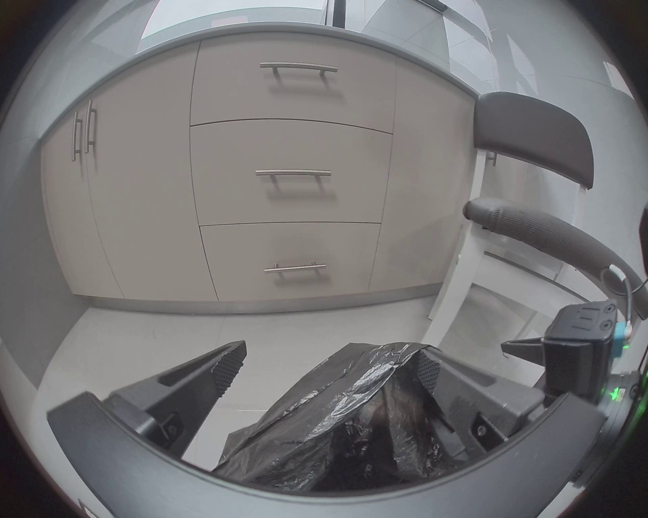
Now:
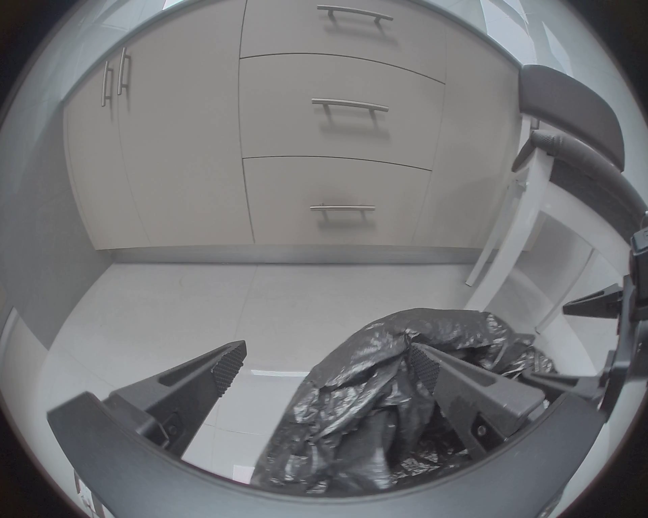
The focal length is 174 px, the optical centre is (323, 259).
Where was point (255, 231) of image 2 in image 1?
[217, 290]
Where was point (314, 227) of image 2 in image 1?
[271, 284]
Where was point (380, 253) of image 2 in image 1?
[341, 298]
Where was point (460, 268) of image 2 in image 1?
[423, 301]
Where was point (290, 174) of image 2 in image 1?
[244, 240]
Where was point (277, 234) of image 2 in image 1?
[238, 292]
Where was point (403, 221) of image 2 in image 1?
[356, 271]
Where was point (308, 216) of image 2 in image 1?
[265, 275]
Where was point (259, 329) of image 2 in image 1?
hidden
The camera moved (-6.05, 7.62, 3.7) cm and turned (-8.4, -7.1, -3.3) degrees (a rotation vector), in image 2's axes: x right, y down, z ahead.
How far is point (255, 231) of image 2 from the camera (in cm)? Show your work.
Same point in image 1: (217, 290)
Lens distortion: too large to triangulate
Estimated depth ≈ 43.9 cm
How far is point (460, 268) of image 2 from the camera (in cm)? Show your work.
Same point in image 1: (423, 301)
Lens distortion: too large to triangulate
Estimated depth ≈ 60.7 cm
